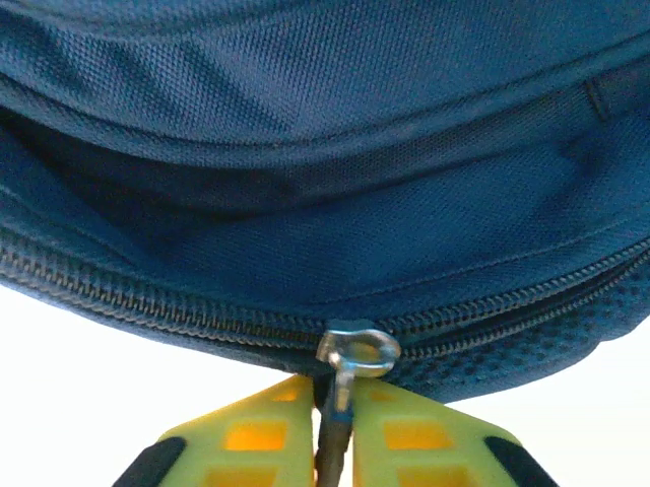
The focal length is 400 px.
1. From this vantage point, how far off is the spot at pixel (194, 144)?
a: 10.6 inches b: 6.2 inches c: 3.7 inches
c
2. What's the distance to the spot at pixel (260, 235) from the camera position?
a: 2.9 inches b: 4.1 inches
b
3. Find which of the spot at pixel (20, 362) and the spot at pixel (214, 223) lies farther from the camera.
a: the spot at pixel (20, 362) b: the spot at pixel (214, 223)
a
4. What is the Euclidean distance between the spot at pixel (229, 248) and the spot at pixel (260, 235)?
0.3 inches
